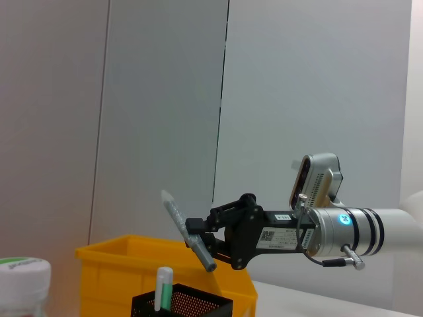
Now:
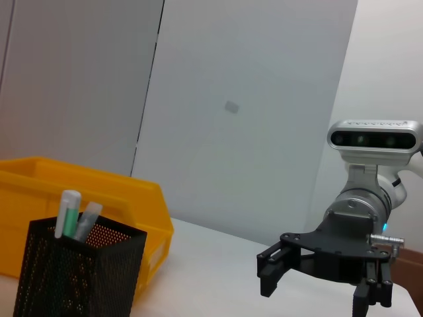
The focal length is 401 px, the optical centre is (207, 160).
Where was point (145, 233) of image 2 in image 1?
[231, 301]
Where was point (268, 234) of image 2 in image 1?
[357, 292]
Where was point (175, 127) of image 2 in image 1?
[247, 191]
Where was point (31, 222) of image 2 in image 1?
[133, 298]
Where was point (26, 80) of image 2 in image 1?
[115, 170]
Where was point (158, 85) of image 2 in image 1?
[227, 154]
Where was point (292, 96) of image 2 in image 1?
[359, 149]
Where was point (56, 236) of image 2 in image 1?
[156, 310]
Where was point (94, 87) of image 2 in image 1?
[170, 166]
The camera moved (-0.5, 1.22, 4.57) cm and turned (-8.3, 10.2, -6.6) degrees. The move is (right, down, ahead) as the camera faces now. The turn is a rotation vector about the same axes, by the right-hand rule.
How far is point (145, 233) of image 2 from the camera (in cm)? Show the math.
In image 1: (231, 301)
Lens distortion: small
With the camera's turn undone = (231, 301) rotated by (8.3, -10.2, 6.6) degrees = (147, 237)
Disparity in y = 237 - 233 = 4 px, too small to triangulate
Depth ≈ 36.6 cm
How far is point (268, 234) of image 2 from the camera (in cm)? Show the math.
In image 1: (357, 292)
Lens distortion: small
With the camera's turn undone = (357, 292) rotated by (8.3, -10.2, 6.6) degrees = (265, 237)
Disparity in x = 265 - 268 = -3 px, too small to triangulate
Depth ≈ 86.2 cm
